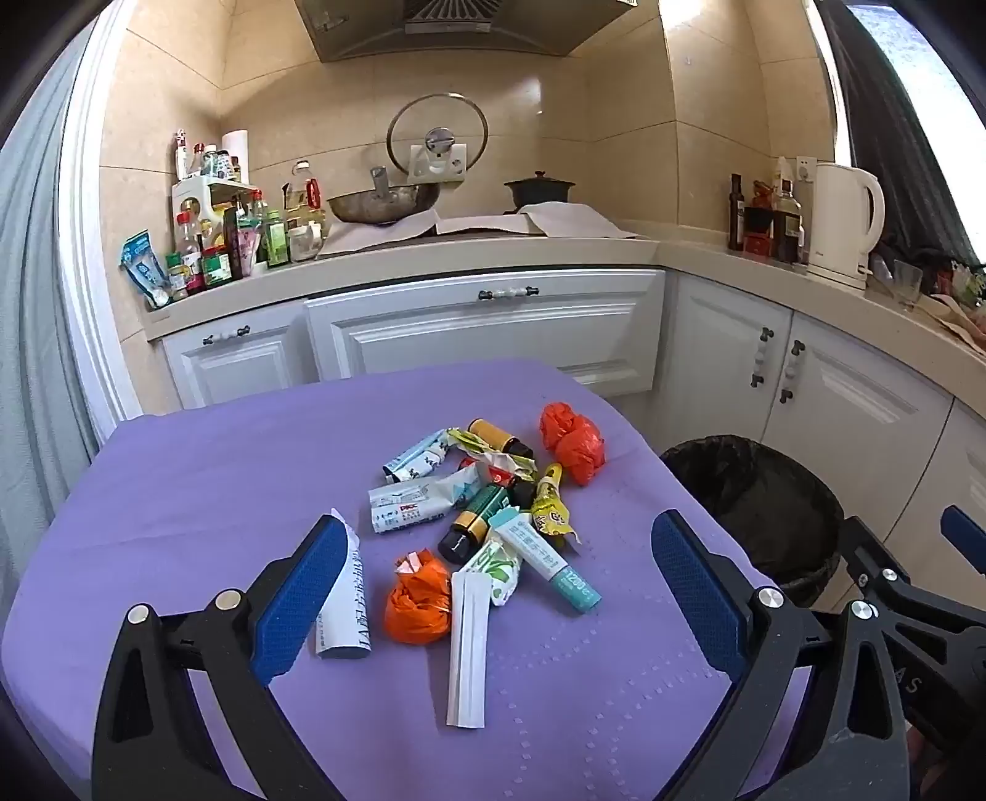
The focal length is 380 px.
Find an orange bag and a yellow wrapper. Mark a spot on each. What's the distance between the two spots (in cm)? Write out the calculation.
Orange bag: at (419, 604), depth ≈ 19.2 cm
Yellow wrapper: at (549, 516), depth ≈ 25.3 cm
Gap across the image ≈ 8.9 cm
Depth gap = 25.3 − 19.2 = 6.1 cm
Distance = √(gap across the image² + depth gap²) = √(8.9² + 6.1²) = 10.8 cm
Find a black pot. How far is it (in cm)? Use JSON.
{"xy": [529, 190], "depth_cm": 91.0}
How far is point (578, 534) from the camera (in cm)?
27.0
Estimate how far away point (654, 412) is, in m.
0.979
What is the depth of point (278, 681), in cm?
15.7
